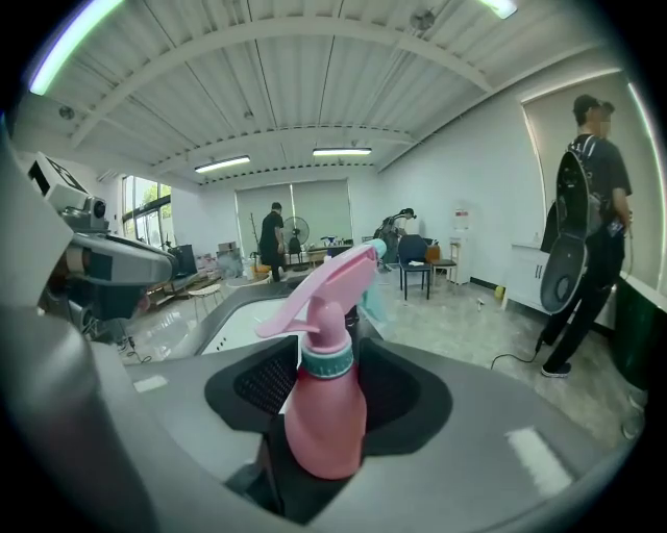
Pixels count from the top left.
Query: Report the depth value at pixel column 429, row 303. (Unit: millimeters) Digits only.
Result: 1735
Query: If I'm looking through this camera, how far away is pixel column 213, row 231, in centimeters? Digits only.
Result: 396.8
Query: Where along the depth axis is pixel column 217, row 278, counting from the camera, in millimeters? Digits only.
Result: 3709
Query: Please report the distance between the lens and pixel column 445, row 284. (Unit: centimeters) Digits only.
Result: 213.6
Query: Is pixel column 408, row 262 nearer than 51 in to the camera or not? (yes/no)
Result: No.
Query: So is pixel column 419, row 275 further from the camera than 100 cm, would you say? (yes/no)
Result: Yes.
